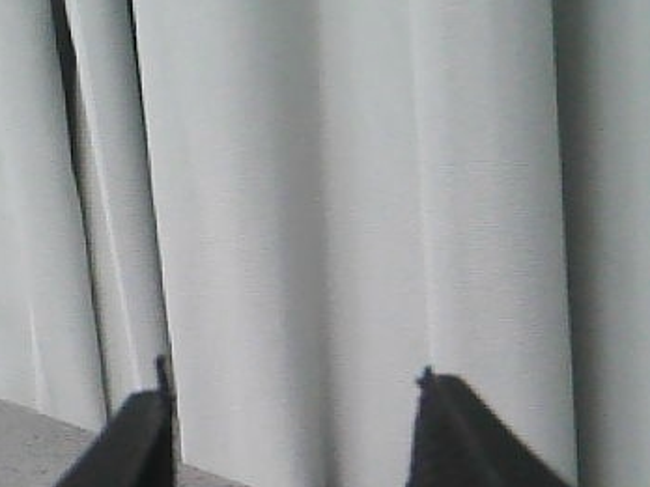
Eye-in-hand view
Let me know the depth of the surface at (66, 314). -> 0.635 m.
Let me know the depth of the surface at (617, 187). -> 0.421 m.
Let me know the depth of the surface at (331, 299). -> 0.544 m.
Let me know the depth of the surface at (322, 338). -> 0.546 m.
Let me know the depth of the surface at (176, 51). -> 0.509 m.
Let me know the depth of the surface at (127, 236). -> 0.572 m.
